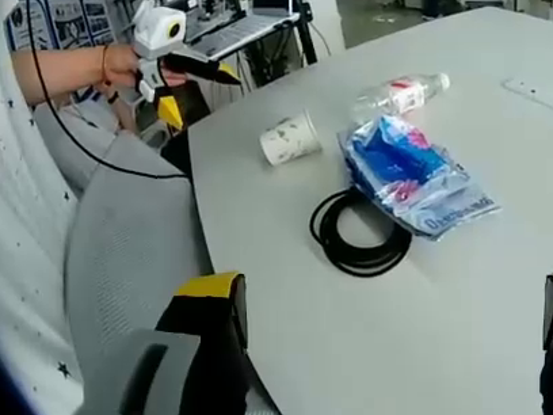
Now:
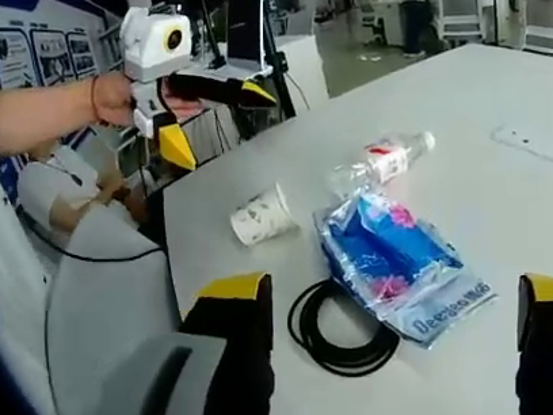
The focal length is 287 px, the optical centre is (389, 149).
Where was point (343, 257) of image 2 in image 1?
[365, 166]
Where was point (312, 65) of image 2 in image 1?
[332, 20]
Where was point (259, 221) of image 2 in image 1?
[287, 140]
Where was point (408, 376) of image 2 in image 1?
[418, 278]
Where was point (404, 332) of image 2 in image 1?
[416, 228]
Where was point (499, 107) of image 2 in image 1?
[511, 61]
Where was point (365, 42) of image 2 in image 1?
[383, 4]
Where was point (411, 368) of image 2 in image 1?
[421, 271]
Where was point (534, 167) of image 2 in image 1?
[539, 112]
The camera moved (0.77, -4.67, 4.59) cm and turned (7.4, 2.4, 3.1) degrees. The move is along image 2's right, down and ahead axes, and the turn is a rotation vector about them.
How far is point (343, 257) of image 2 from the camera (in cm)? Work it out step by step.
Match in image 1: (365, 166)
Lens distortion: too large to triangulate
Depth ≈ 27.4 cm
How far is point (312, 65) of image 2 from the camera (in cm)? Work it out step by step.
Match in image 1: (332, 20)
Lens distortion: too large to triangulate
Depth ≈ 204.9 cm
